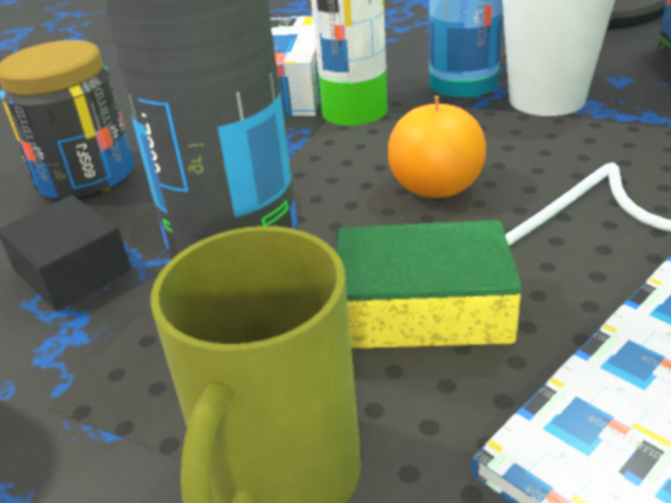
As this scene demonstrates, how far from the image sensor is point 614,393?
333mm

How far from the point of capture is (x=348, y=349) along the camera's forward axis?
0.904ft

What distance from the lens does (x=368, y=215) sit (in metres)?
0.495

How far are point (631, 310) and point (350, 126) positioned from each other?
0.310m

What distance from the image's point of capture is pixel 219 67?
0.993 feet

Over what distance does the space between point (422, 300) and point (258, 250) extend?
10.7cm

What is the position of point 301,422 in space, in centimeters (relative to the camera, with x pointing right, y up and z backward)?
(-1.3, -6.5, -26.2)

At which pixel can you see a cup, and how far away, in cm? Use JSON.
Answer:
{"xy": [554, 32], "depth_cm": 54.5}

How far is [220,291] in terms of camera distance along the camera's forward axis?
0.997 feet

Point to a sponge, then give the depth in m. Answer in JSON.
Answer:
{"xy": [429, 284], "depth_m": 0.364}

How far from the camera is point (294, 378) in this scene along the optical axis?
0.248 meters

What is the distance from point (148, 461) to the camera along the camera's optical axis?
0.336 metres

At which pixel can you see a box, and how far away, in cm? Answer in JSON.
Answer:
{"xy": [64, 251], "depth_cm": 42.5}

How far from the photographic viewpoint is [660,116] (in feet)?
1.906

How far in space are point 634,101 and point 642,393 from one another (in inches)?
14.05

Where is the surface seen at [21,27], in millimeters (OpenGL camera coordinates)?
(-441, 315, -948)
